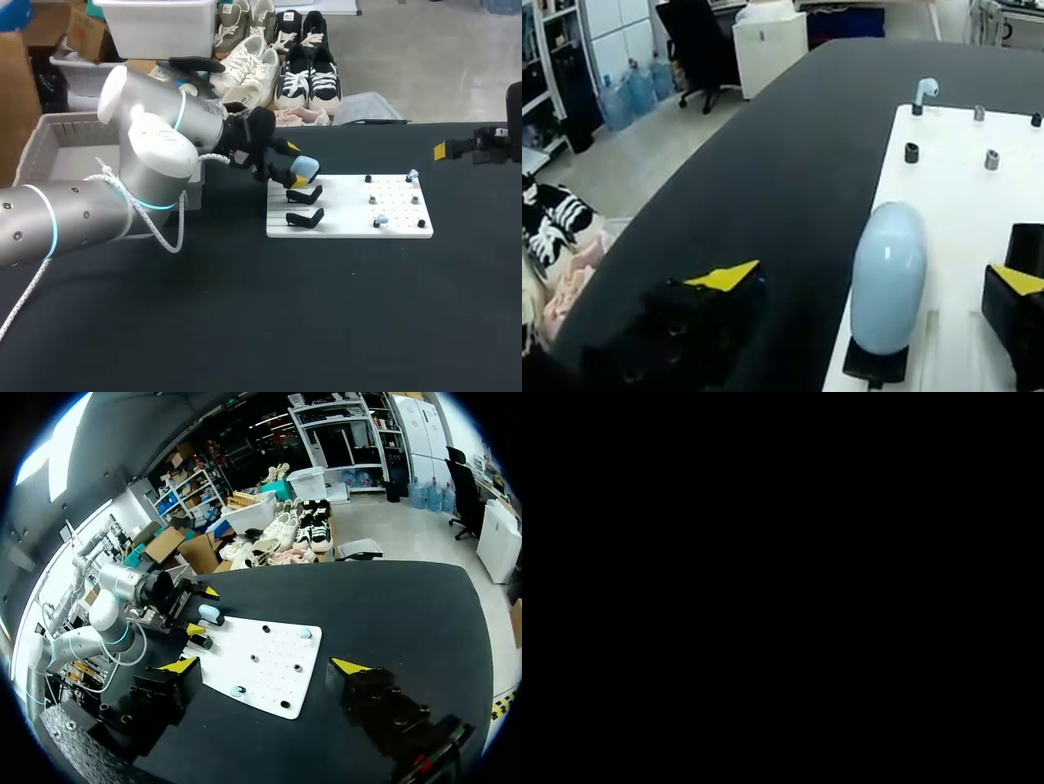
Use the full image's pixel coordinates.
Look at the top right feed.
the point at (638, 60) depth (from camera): 279.6 cm.
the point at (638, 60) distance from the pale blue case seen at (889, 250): 342.4 cm.
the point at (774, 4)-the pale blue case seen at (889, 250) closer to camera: The pale blue case seen at (889, 250).
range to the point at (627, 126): 254.2 cm.
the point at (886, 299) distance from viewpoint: 8.5 cm.
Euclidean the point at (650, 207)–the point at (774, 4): 207.4 cm.
